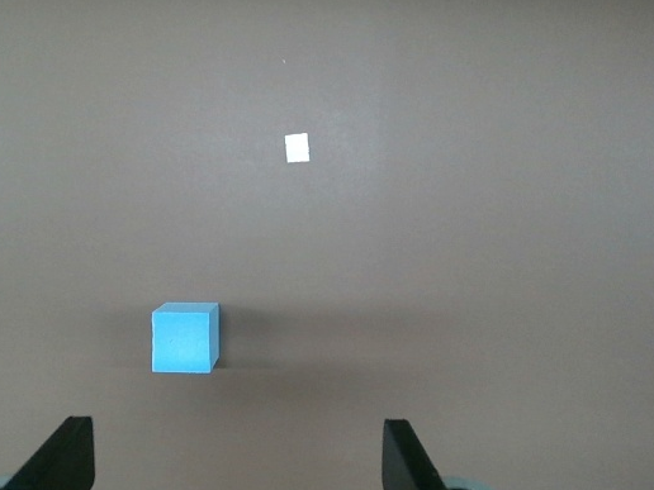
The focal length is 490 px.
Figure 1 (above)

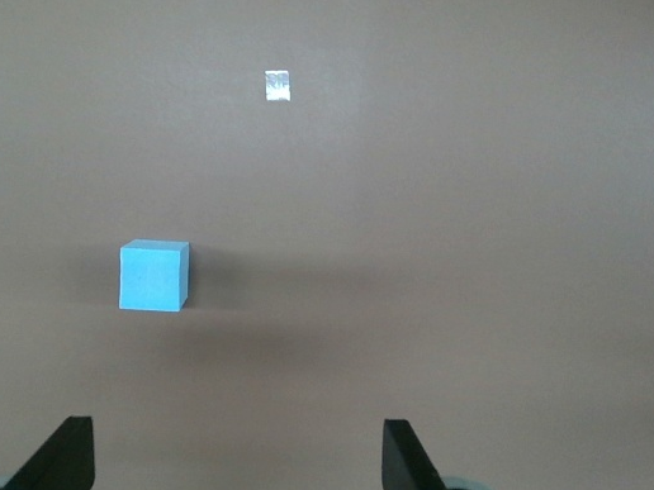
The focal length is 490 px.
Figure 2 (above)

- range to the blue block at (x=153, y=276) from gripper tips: 32.9 centimeters.
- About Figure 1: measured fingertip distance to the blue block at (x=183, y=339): 33.3 centimeters.
